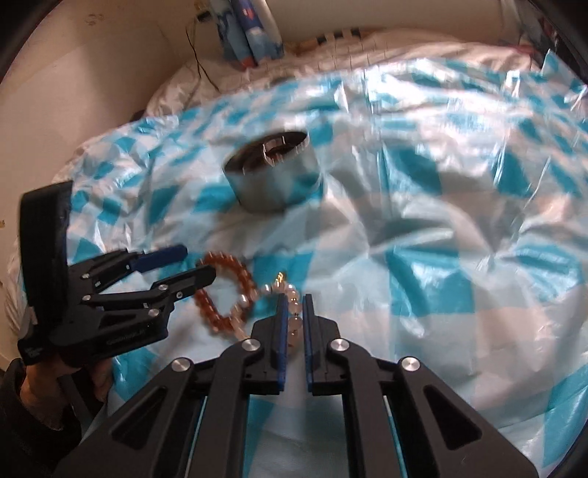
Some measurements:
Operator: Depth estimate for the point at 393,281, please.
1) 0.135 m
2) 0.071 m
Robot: 1
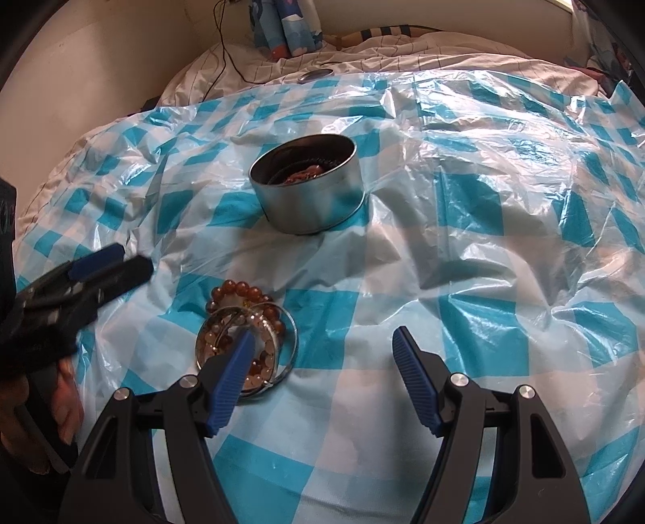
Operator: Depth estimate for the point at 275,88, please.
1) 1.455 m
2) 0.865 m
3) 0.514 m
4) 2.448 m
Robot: 3
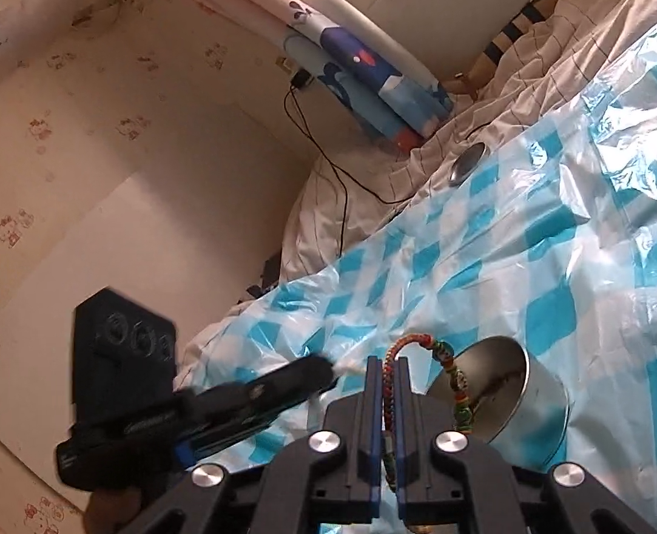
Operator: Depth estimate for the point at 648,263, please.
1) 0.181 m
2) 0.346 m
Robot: 1
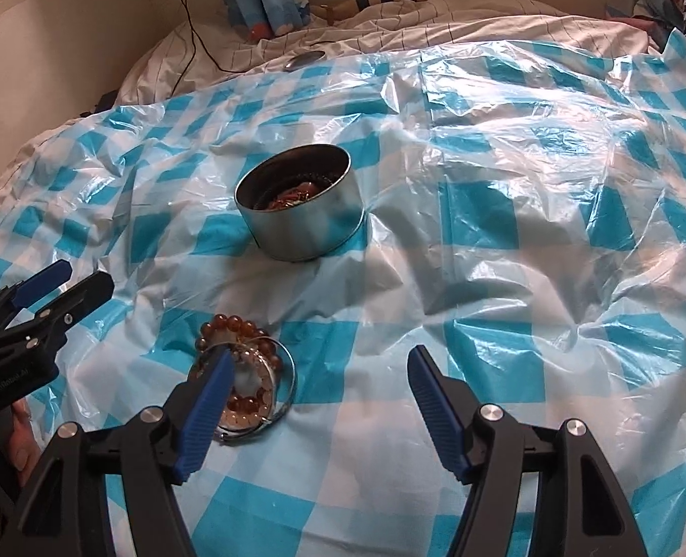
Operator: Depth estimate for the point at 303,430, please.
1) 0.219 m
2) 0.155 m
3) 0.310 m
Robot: 2
